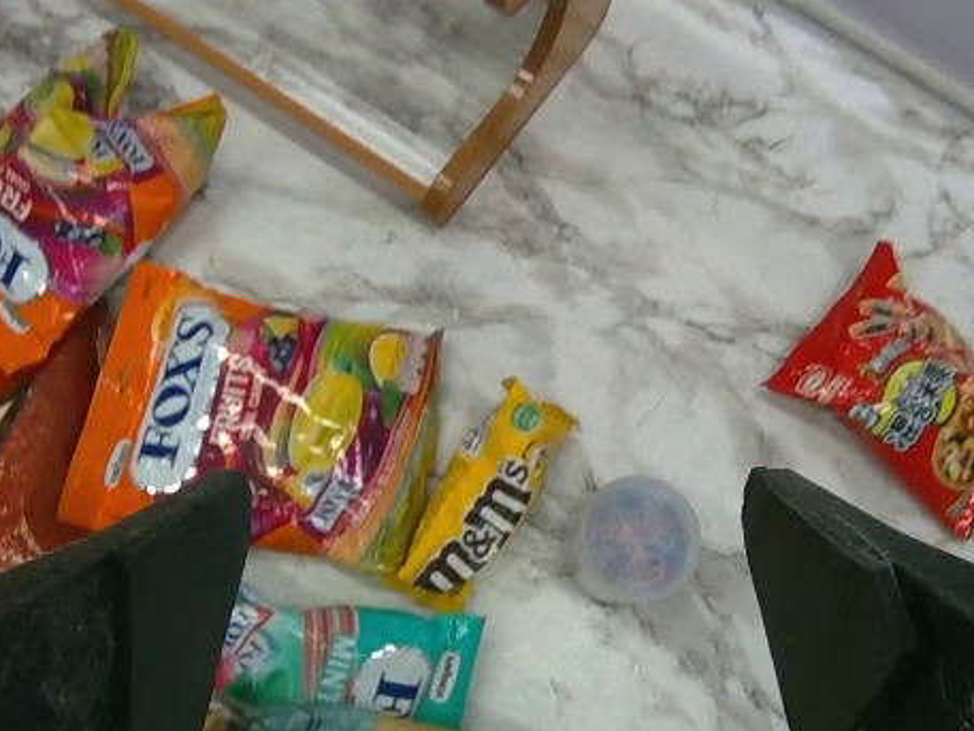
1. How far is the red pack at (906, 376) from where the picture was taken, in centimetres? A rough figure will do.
45 cm
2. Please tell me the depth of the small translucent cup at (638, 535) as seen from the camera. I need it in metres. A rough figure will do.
0.40 m
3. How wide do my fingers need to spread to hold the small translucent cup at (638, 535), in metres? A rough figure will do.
0.06 m
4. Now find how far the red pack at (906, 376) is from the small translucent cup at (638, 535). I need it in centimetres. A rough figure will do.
18 cm
